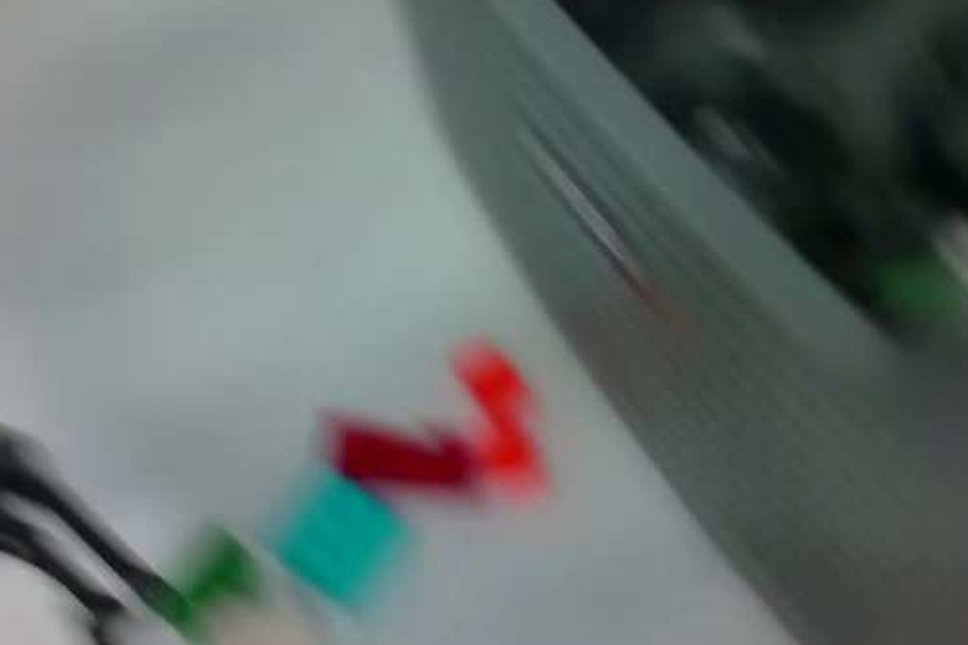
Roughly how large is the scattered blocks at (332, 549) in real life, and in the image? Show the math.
Actual span ≈ 3.7 cm
Edges: (309, 588), (368, 491)
Span in the image = √((368 − 309)² + (588 − 491)²) = 114 px
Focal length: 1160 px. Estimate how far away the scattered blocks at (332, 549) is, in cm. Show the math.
Distance from the camera = focal length × actual span / span in the image = 1160 × 3.7 / 114 = 37.6 cm
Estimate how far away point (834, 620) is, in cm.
28.2
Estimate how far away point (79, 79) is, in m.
0.529
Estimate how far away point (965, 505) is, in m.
0.196
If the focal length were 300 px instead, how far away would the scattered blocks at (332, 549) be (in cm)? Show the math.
Distance from the camera = focal length × actual span / span in the image = 300 × 3.7 / 114 = 9.7 cm
